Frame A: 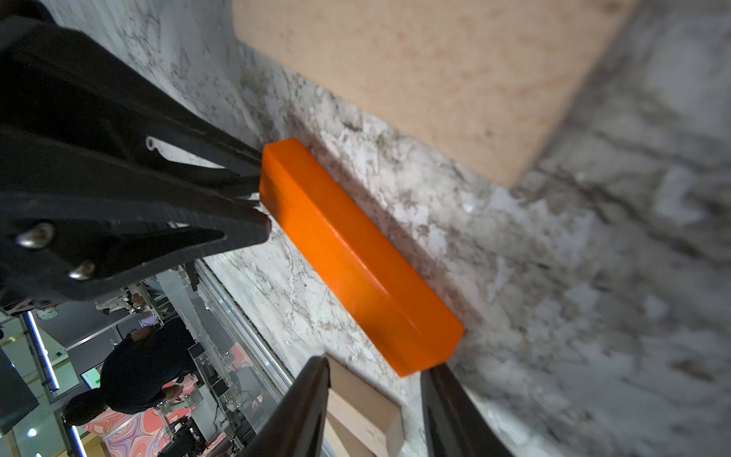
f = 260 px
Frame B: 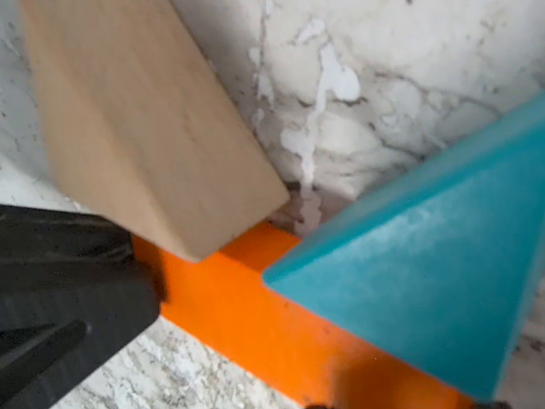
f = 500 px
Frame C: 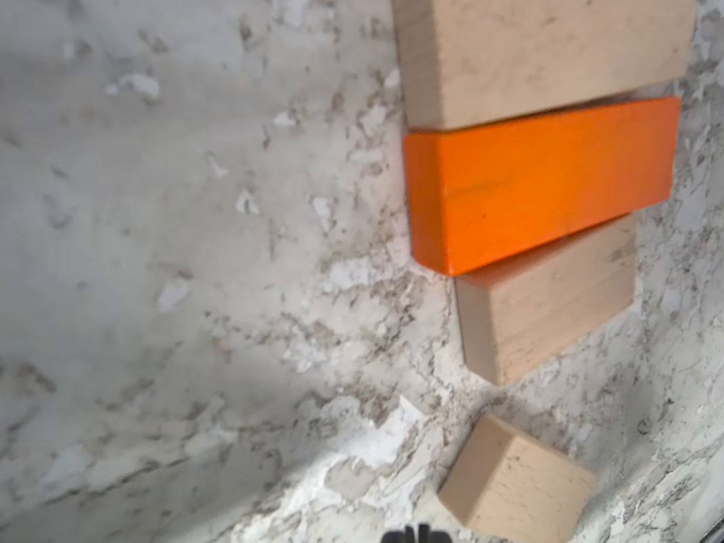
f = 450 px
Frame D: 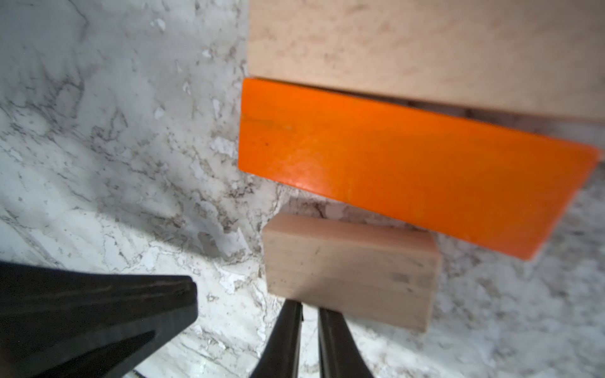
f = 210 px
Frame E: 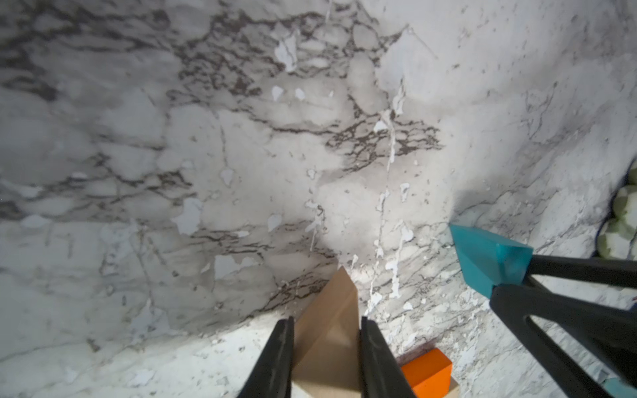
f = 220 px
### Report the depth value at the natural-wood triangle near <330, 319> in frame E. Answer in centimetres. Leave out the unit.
8.2

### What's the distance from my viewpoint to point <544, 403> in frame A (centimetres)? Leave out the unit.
7.4

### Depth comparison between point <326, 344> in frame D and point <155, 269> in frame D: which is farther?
point <155, 269> in frame D

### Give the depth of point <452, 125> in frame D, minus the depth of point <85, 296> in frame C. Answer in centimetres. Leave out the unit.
-3.0

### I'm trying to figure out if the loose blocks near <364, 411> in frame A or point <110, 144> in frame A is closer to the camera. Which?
point <110, 144> in frame A

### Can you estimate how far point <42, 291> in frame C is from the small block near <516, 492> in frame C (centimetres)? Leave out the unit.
12.8

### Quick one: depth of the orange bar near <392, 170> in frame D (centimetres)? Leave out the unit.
5.8

